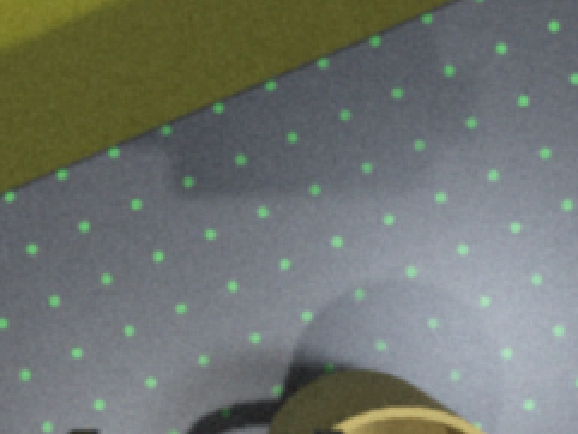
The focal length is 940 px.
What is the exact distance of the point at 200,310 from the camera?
390 millimetres

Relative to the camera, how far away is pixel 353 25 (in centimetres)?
120.0

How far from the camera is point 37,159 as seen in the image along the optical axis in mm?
1167

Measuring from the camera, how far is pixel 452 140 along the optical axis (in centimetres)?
40.0

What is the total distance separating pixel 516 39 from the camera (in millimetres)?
404

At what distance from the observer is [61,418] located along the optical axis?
38.4cm

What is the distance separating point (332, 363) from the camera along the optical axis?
39.3cm
